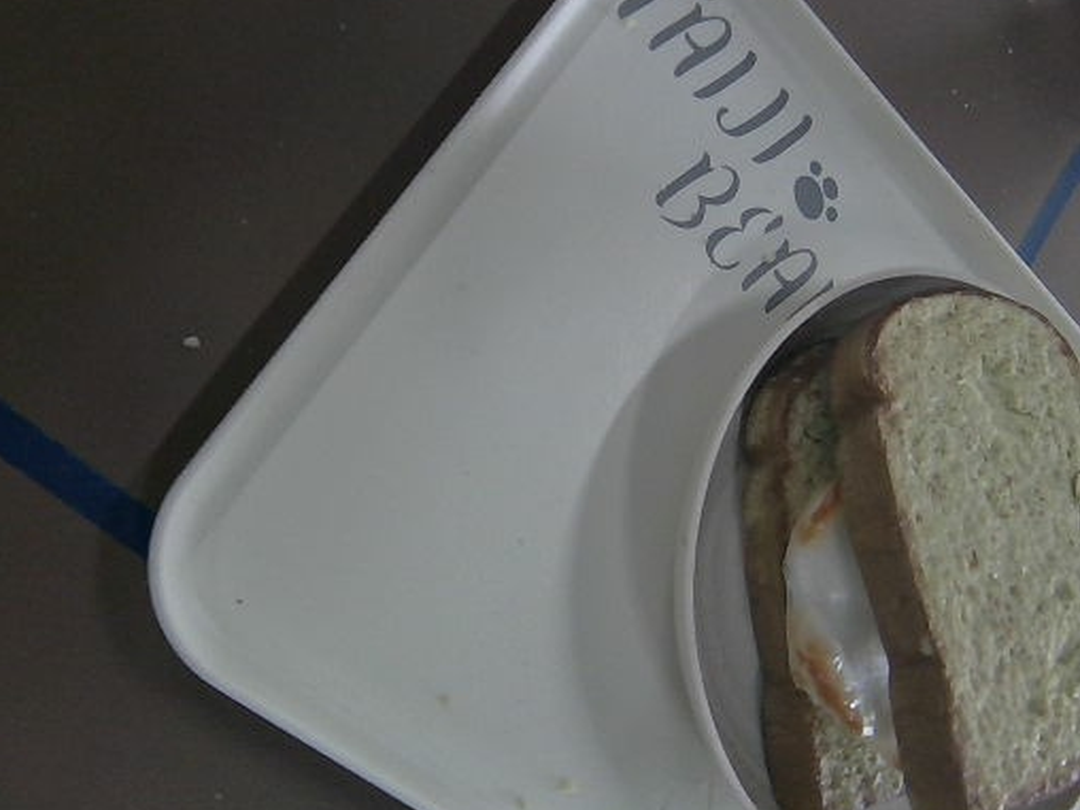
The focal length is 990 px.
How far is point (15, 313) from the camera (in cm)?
22.6
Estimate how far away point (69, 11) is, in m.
0.234
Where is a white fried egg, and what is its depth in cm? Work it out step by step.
Location: (828, 592)
Endpoints: (790, 645), (874, 621)
Apparent span = sqrt((874 - 790)^2 + (645 - 621)^2) = 87 px
Actual span ≈ 2.5 cm
Depth = focal length * actual span / apparent span = 990 * 2.5 / 87 = 28.4 cm
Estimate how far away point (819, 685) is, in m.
0.287
